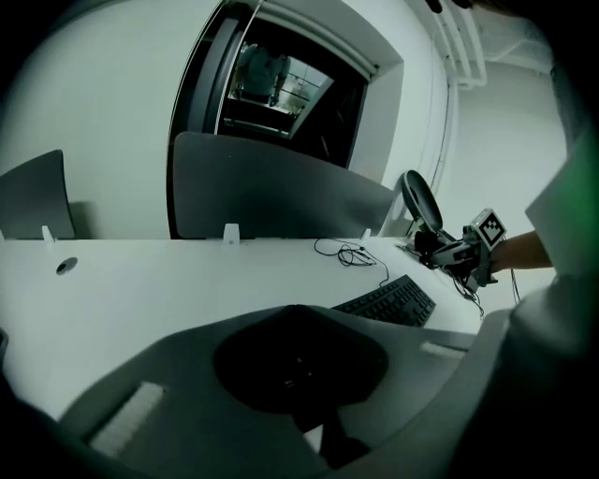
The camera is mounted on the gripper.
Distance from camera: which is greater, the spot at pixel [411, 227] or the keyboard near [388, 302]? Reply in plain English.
The spot at pixel [411, 227], I'd say.

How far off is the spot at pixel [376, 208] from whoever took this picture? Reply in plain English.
Around 55.8 cm.

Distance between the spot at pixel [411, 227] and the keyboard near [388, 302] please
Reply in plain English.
91.4 cm or so.

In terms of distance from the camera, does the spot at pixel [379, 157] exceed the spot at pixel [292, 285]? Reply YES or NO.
YES

